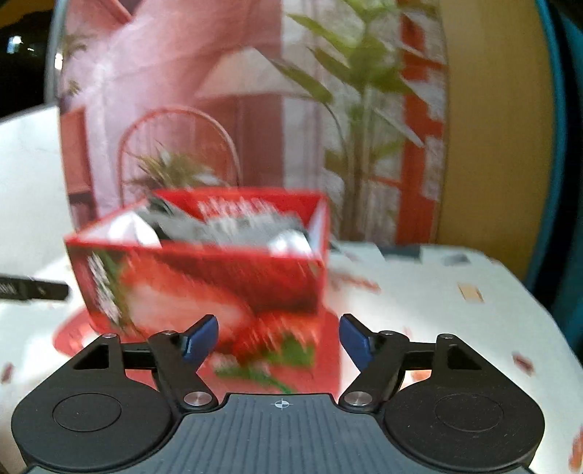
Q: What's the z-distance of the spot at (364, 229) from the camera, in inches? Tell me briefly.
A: Looks like 27.2 in.
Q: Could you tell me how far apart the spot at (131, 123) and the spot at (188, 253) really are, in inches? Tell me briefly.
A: Somewhere around 27.7 in.
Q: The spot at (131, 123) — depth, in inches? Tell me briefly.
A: I'd say 26.3 in.
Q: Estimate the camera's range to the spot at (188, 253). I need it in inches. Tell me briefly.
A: 9.1 in from the camera.
